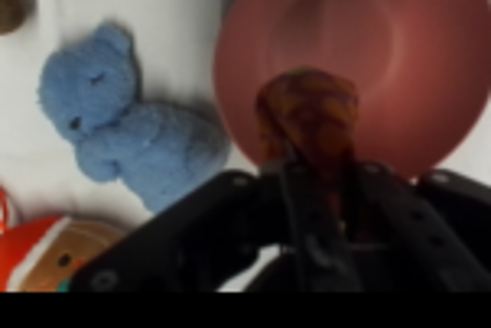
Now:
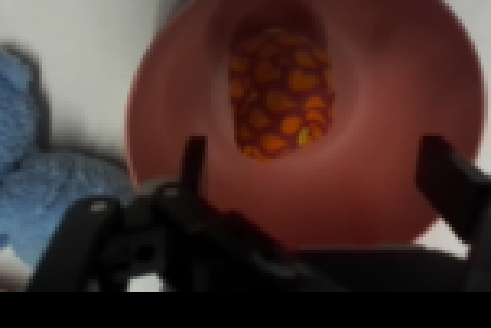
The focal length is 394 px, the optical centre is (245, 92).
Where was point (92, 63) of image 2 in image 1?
[174, 31]
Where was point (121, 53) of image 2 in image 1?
[197, 22]
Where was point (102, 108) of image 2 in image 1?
[182, 68]
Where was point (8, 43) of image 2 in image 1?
[110, 19]
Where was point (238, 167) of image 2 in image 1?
hidden
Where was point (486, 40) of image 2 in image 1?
out of view
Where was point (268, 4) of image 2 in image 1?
out of view
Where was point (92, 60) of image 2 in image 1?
[174, 28]
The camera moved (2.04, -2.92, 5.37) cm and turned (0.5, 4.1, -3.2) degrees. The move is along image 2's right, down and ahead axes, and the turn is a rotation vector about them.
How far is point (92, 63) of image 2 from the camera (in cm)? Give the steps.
Match in image 1: (174, 31)
Lens distortion: small
With the camera's turn undone = (174, 31) rotated by (-0.5, -4.1, 3.2) degrees = (148, 29)
Parallax in x = 148 - 92 = 56 px
Pixels from centre = 148 - 245 = -97 px
Depth = (focal length × move right - pixels from centre × move ahead) / parallax = (394 × 2.04 - (-97) × 5.37) / 56 = (803.76 - (-520.89)) / 56 = 1324.65 / 56 = 23.7 cm
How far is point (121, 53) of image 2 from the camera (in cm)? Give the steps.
Match in image 1: (197, 22)
Lens distortion: small
With the camera's turn undone = (197, 22) rotated by (-0.5, -4.1, 3.2) degrees = (172, 21)
Parallax in x = 172 - 121 = 51 px
Pixels from centre = 172 - 245 = -73 px
Depth = (focal length × move right - pixels from centre × move ahead) / parallax = (394 × 2.04 - (-73) × 5.37) / 51 = (803.76 - (-392.01)) / 51 = 1195.77 / 51 = 23.4 cm
